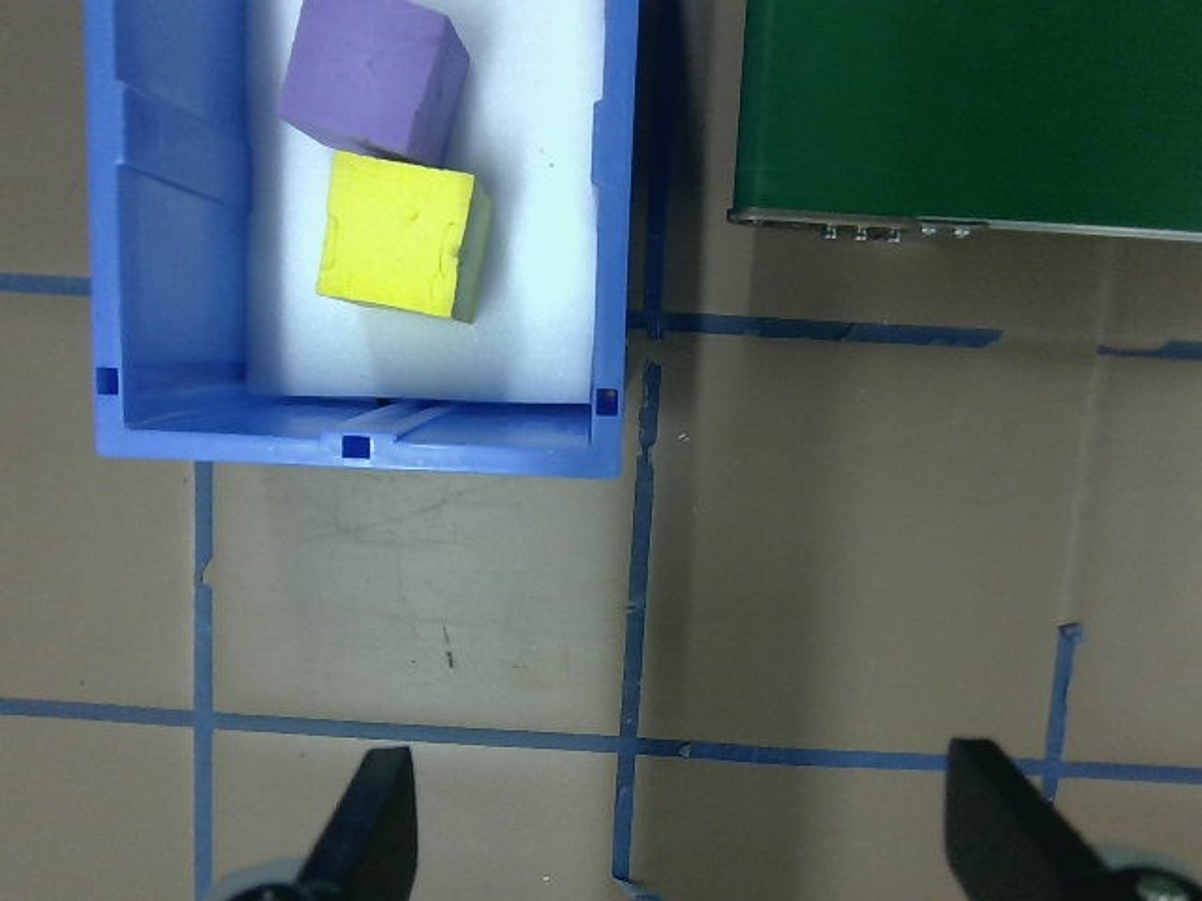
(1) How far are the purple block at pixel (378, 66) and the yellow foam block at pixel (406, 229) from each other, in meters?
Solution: 0.066 meters
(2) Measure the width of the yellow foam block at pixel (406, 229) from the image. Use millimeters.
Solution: 68 millimeters
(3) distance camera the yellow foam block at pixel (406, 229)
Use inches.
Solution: 14.4 inches
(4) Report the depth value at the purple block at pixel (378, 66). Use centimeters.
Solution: 35.8 centimeters
